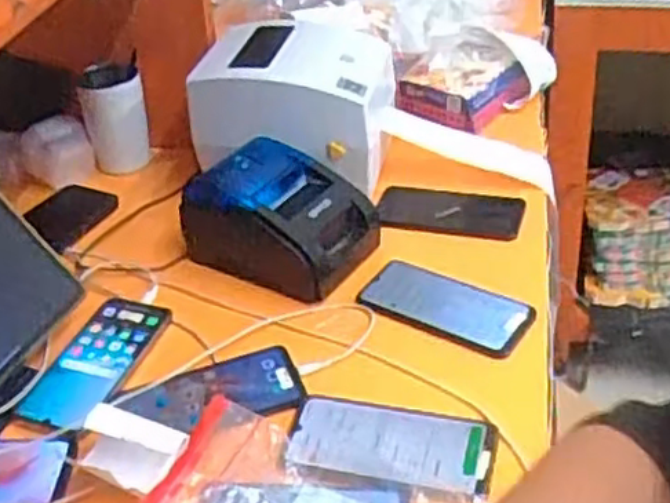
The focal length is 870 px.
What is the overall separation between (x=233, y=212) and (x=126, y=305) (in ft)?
0.470

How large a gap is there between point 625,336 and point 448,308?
108.8 centimetres

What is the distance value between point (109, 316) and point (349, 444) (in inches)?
11.60

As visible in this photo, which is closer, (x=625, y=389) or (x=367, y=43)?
(x=367, y=43)

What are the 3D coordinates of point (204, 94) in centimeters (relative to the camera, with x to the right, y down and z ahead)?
(-14.7, -17.7, 97.3)

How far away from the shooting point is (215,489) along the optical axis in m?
0.654

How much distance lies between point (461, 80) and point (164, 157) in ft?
1.340

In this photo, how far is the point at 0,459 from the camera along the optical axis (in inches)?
29.02

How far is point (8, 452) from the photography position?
74.5cm

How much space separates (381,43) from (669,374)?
1.051 meters

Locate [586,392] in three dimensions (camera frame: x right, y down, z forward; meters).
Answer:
(0.506, 0.282, 1.782)

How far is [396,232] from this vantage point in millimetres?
947

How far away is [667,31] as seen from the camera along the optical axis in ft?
4.795

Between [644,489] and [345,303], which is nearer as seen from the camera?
[644,489]

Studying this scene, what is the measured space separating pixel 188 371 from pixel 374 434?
187 mm

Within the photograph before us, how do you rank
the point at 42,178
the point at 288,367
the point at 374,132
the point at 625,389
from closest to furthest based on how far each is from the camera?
the point at 288,367 < the point at 374,132 < the point at 42,178 < the point at 625,389

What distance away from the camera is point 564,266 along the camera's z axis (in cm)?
182.5

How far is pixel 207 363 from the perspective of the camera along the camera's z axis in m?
0.818

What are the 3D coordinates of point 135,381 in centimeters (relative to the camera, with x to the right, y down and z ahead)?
(-18.6, 12.1, 81.3)

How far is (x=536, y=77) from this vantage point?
4.021 feet

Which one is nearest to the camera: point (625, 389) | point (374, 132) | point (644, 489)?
point (644, 489)

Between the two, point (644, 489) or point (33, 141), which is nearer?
point (644, 489)

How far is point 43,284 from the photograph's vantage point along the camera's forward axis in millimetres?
813
